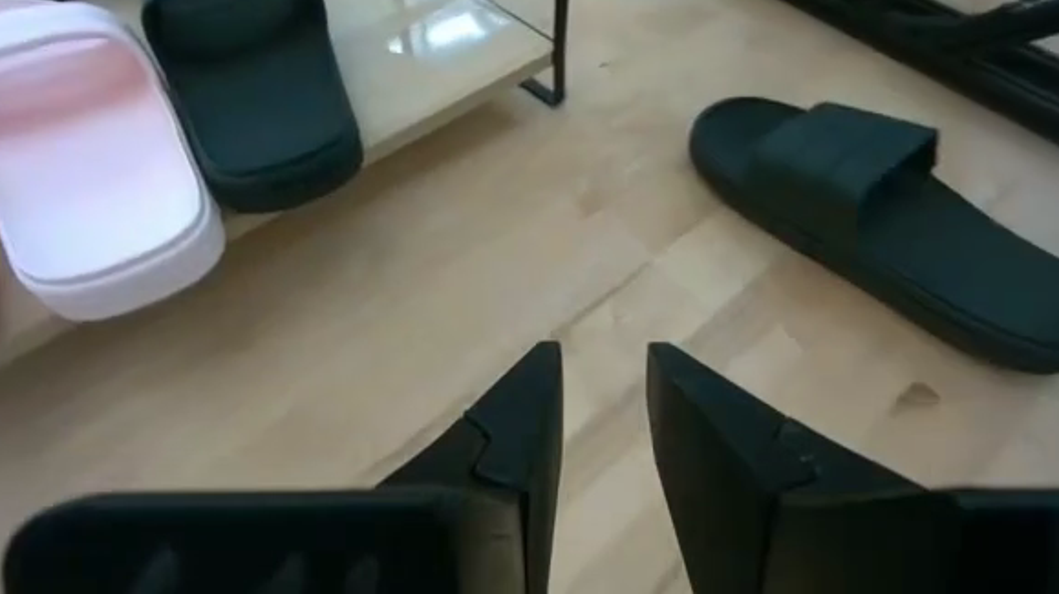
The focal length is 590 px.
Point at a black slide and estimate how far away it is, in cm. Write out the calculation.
Pixel: (235, 11)
Opposite edges: (174, 102), (332, 50)
Span in pixels = √((332 − 174)² + (102 − 50)²) = 166 px
Actual span ≈ 8.5 cm
Distance = focal length × actual span ÷ span in pixels = 590 × 8.5 ÷ 166 = 30.2 cm
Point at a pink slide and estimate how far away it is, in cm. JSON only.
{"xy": [81, 172], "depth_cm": 26.9}
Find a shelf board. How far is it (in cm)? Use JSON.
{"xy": [434, 52], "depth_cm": 38.1}
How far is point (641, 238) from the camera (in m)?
0.351
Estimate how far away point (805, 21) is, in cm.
49.8
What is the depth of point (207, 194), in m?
0.266
